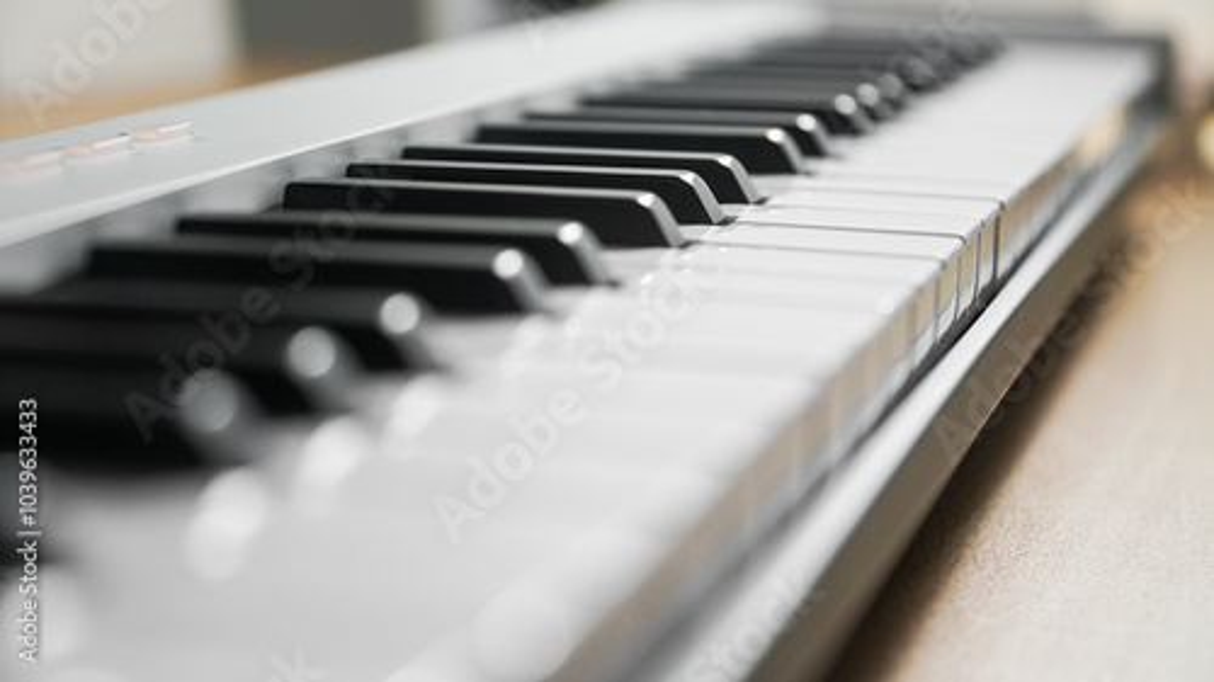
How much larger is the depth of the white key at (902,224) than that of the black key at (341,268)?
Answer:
About 7.1 centimetres.
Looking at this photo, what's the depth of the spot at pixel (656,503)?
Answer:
About 31.9 centimetres.
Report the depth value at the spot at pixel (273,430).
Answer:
About 33.5 centimetres.
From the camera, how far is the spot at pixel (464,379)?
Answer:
About 36.0 centimetres.
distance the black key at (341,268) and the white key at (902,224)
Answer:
About 12.7 centimetres.
